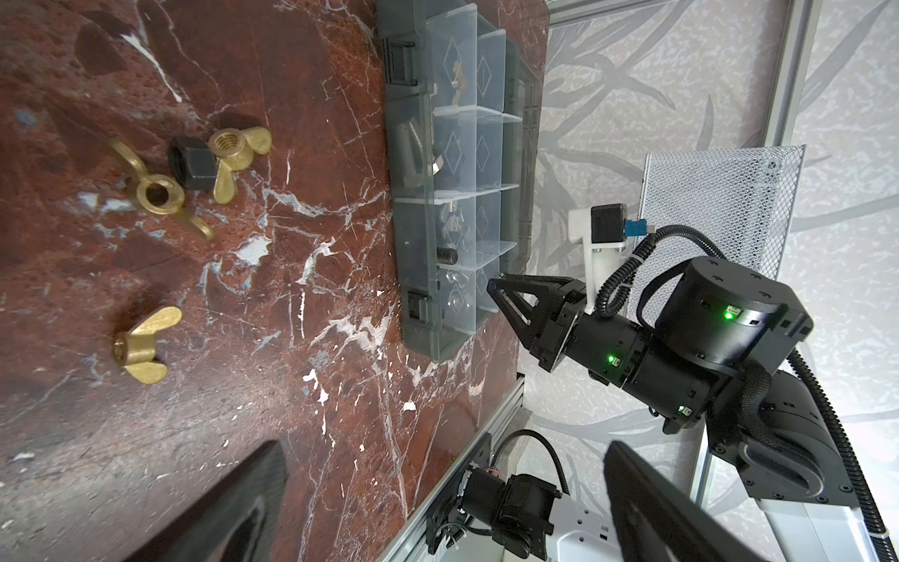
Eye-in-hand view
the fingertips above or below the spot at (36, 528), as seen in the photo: above
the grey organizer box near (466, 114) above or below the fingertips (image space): above
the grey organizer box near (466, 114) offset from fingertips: 0.7in right; 3.3in up; 10.3in forward
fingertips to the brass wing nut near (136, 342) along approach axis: 2.1in
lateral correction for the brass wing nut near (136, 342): left
